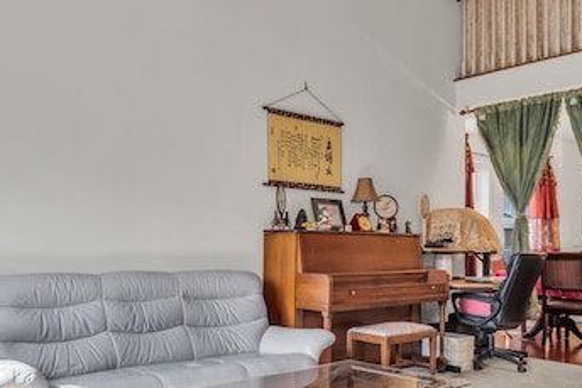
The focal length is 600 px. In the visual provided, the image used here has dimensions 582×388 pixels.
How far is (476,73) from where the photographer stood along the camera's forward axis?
21.7 ft

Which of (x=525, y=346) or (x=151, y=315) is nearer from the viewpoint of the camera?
(x=151, y=315)

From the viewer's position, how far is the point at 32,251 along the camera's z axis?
3.45m

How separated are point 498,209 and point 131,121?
660 centimetres

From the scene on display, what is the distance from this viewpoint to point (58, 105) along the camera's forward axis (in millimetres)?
3625

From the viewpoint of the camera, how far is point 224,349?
367 centimetres

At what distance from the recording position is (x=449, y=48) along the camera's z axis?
6.66 m

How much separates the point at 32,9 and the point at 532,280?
4.44 m

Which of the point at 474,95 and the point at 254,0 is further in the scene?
the point at 474,95

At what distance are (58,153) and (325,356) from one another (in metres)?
2.07

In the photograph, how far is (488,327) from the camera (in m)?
5.24

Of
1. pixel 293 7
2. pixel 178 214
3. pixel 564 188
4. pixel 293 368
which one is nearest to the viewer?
pixel 293 368

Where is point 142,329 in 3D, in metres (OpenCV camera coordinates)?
(-0.87, 0.79, 3.40)

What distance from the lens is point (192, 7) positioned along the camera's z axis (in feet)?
14.3

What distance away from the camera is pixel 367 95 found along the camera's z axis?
565 centimetres

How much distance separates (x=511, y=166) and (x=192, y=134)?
3.78m

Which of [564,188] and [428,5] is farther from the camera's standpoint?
[564,188]

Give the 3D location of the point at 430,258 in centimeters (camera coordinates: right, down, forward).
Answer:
(136, 64, 600)

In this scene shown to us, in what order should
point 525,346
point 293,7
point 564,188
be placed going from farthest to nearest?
1. point 564,188
2. point 525,346
3. point 293,7

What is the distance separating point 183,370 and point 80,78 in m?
1.93

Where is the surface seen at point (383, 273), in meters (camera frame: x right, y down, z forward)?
(0.70, 0.62, 4.69)

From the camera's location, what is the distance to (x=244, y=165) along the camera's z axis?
458 cm

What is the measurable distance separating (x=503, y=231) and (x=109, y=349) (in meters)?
7.56
